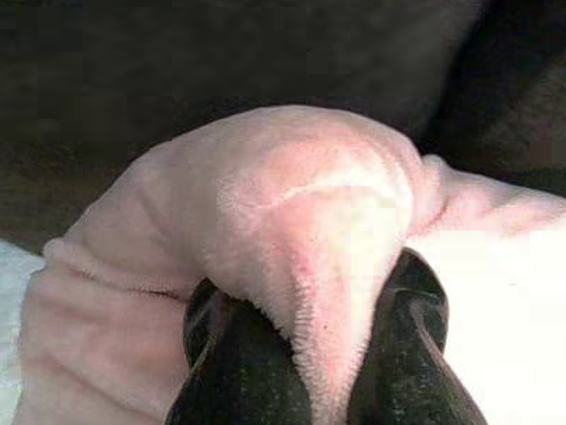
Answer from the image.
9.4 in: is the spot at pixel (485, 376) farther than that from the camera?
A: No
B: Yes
A
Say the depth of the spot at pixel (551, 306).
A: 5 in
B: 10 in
A
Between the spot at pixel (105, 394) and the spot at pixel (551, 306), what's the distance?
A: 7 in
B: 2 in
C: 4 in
C
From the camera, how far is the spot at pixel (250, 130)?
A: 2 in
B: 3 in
B
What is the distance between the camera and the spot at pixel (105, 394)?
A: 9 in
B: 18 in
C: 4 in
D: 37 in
C
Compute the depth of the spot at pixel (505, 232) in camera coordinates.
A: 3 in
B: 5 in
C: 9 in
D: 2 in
B
